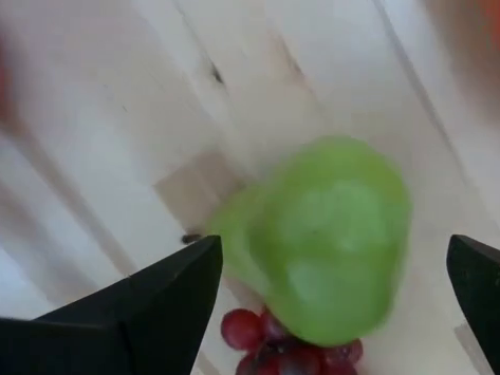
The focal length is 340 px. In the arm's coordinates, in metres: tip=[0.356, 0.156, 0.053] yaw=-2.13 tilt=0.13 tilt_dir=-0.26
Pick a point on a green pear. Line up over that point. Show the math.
Green pear: at (316, 248)
Going straight down, the gripper lands at: (334, 249)
Error right in the image ≈ -0.006 m
Error up in the image ≈ 0.001 m
Image right, in the arm's axes = (cos(yaw), sin(yaw)) = (cos(-2.13), sin(-2.13)) = (-0.531, -0.848)
Image up, in the arm's axes = (-sin(yaw), cos(yaw)) = (0.848, -0.531)
Move = error right * image right + error up * image up = -0.006 * (-0.531, -0.848) + 0.001 * (0.848, -0.531) = (0.004, 0.005) m
Goal = tip + move = (0.356, 0.156) + (0.004, 0.005) = (0.360, 0.161) m
Distance to move = sqrt(0.004^2 + 0.005^2) = 0.006 m
Lined up to begin with (within 0.02 m)? 0.006 < 0.02, so yes
